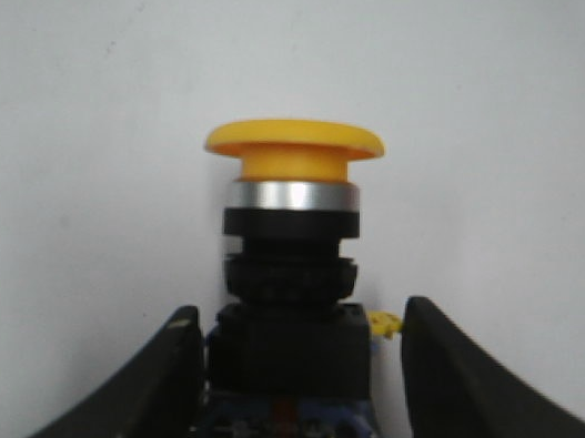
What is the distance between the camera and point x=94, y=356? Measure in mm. Roughly 134 millimetres.
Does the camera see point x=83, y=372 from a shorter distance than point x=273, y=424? no
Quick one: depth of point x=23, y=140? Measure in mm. I'd say 131 millimetres.
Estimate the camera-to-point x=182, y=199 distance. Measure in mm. I'd say 137 millimetres.
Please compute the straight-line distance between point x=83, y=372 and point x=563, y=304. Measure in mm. They're about 130 millimetres apart.
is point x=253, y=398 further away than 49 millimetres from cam yes
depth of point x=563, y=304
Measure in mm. Roughly 156 millimetres from the viewpoint.
